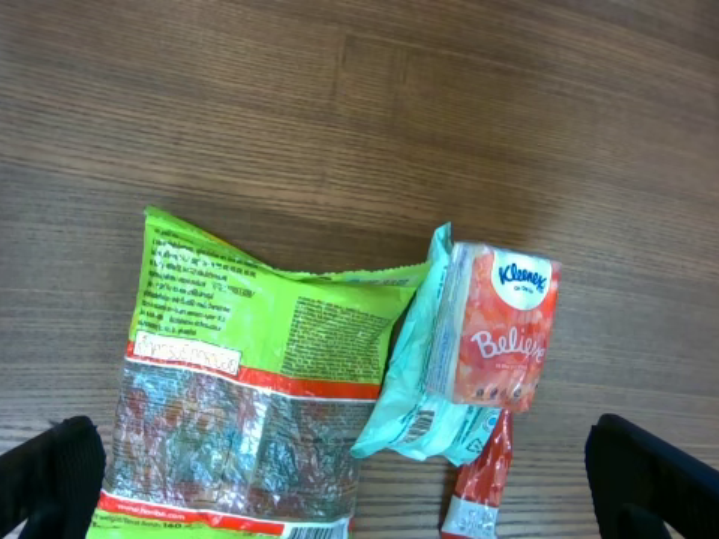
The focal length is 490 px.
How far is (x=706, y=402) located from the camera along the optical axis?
13.86 inches

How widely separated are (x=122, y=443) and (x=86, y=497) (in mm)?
156

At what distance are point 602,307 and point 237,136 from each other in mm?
253

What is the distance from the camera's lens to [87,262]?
9.16 inches

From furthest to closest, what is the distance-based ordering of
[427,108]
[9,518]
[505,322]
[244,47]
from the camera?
[427,108], [244,47], [505,322], [9,518]

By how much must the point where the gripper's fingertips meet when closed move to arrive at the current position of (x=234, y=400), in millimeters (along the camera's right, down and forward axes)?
(-57, 29, 135)

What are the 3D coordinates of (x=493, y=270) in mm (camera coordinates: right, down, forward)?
(59, 0, 217)

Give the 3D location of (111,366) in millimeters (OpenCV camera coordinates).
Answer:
(-123, 48, 237)

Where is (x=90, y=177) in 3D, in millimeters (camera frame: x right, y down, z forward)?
(-131, -45, 232)

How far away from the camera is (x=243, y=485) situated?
0.23 metres

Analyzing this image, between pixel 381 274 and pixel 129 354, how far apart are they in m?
0.13

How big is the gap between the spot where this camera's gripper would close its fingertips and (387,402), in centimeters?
15.4

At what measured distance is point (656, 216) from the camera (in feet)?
1.09

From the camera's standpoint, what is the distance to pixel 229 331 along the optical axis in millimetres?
227

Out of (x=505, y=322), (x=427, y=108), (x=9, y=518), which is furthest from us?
(x=427, y=108)

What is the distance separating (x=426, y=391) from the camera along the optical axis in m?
0.24

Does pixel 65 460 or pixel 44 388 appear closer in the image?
pixel 65 460

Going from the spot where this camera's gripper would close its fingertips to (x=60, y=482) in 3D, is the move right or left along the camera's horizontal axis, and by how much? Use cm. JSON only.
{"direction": "left", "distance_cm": 4.7}

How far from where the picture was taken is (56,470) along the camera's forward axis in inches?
3.10

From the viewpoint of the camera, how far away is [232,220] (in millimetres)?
252

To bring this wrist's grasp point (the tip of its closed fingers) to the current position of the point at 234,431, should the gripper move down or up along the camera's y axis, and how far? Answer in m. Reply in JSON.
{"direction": "down", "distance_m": 0.044}

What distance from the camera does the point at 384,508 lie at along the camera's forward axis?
0.28 metres

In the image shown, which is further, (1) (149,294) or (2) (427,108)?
(2) (427,108)

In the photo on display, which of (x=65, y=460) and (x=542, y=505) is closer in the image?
(x=65, y=460)

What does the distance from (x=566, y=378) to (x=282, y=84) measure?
0.819 ft

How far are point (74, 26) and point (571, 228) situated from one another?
298 millimetres

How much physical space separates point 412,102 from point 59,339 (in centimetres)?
22.3
